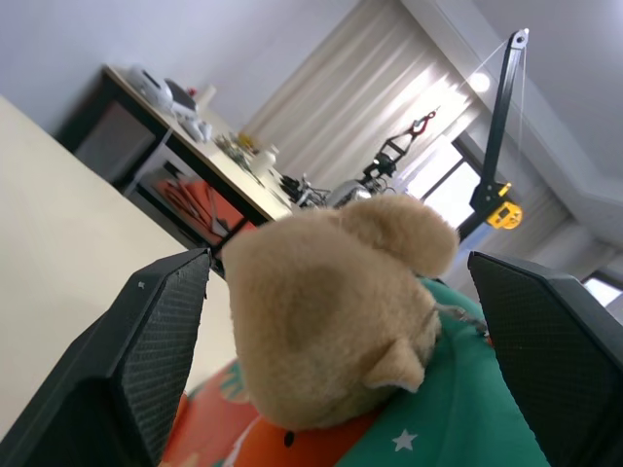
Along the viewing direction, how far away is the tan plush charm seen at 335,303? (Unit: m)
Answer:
0.122 meters
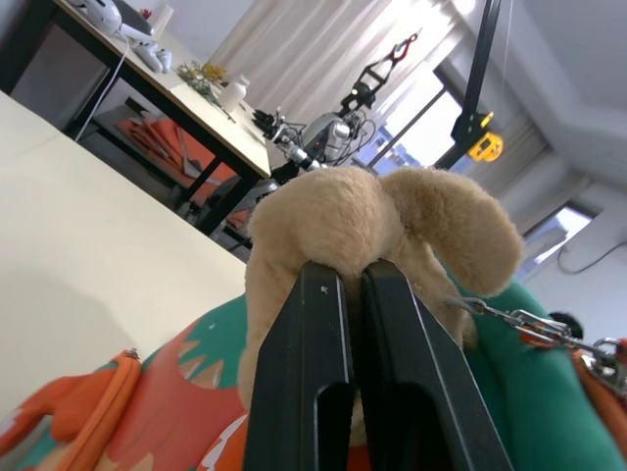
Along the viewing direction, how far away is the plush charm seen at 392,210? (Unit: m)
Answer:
0.103 meters
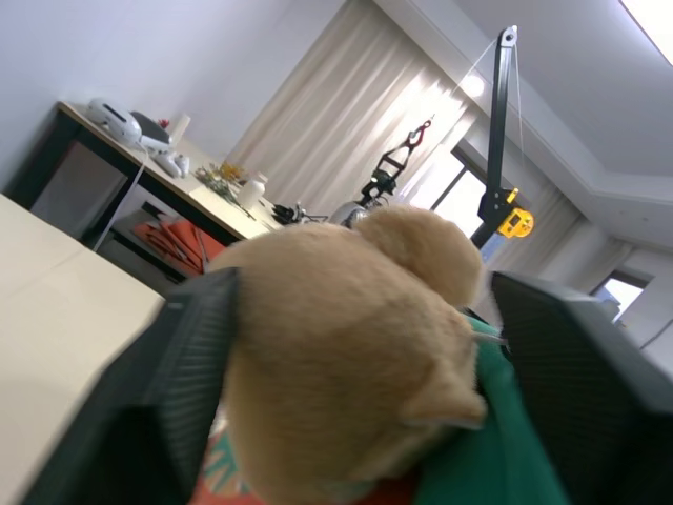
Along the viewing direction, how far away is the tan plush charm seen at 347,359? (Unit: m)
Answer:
0.094 meters
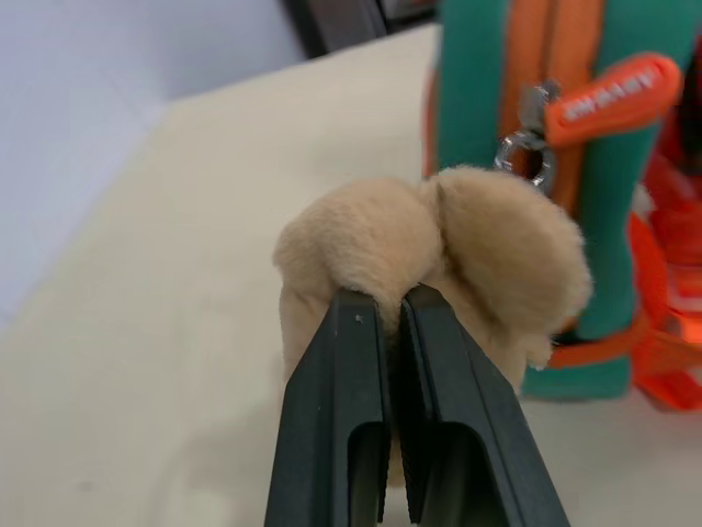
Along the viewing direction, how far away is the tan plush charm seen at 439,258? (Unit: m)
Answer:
0.103 meters
